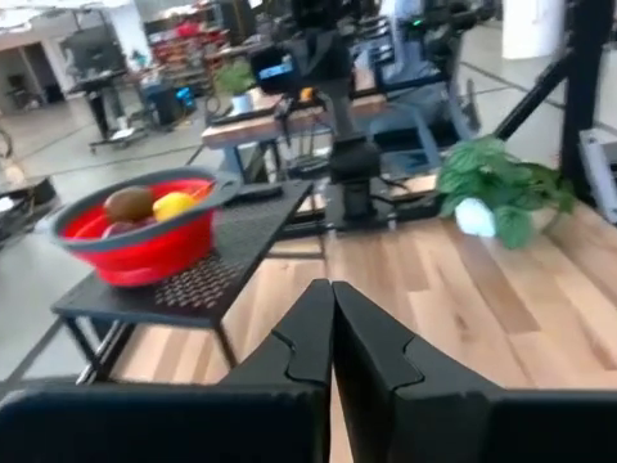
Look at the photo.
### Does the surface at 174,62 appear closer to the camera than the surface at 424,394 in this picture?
no

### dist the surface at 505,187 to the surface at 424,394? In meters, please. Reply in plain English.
In the real scene, the surface at 505,187 and the surface at 424,394 are separated by 0.61 m, point to point.

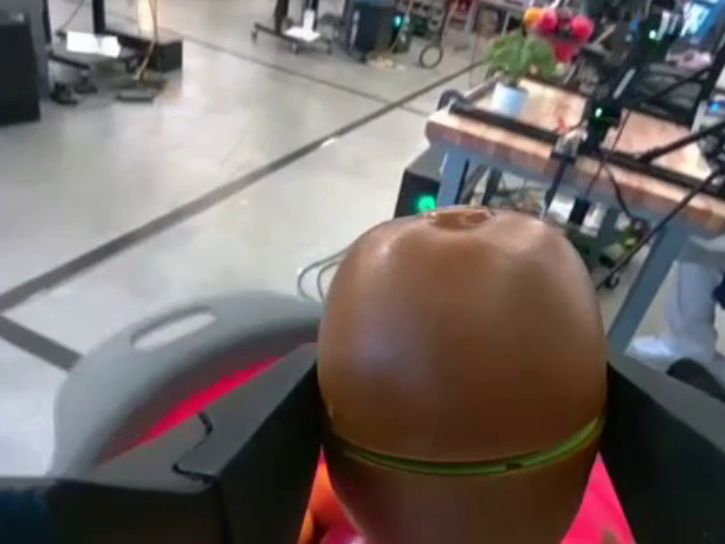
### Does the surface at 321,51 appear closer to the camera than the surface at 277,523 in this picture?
no

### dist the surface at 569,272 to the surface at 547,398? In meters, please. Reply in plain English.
In the real scene, the surface at 569,272 and the surface at 547,398 are separated by 0.02 m, point to point.

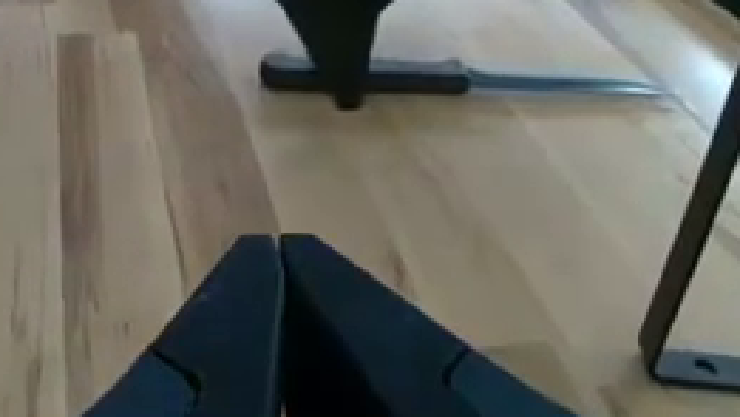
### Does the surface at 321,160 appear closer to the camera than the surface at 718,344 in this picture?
no

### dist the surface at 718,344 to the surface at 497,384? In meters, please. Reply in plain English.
In the real scene, the surface at 718,344 and the surface at 497,384 are separated by 0.31 m, point to point.

